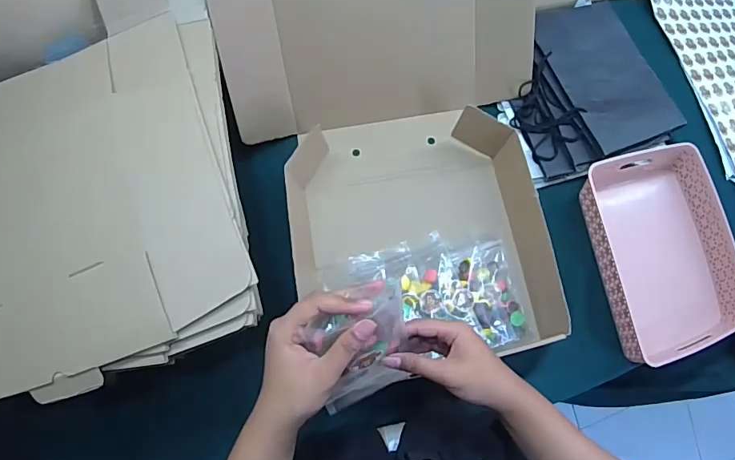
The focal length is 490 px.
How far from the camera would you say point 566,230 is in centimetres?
73.5

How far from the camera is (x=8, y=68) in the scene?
1.974 feet

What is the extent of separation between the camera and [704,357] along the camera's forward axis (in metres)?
0.680

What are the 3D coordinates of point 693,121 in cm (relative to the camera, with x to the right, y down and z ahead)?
(60.5, -17.9, 74.9)

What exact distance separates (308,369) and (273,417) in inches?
2.09

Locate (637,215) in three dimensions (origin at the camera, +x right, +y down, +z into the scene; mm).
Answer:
(471, -10, 769)

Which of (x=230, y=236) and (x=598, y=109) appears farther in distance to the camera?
(x=598, y=109)

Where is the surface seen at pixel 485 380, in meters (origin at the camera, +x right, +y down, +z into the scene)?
(0.106, 0.142, 0.432)

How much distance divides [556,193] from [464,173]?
0.502ft

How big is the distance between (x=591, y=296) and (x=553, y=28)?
48.1 centimetres

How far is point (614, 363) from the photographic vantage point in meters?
0.681

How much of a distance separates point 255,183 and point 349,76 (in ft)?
0.729

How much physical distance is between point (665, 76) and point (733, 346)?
513mm

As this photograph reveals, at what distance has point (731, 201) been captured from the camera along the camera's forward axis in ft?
2.280

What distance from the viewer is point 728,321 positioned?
0.632 m

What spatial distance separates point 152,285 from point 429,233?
1.330 ft

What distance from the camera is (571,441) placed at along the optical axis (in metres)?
0.398

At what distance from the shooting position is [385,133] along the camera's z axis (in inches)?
31.14

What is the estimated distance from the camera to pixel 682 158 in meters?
0.717
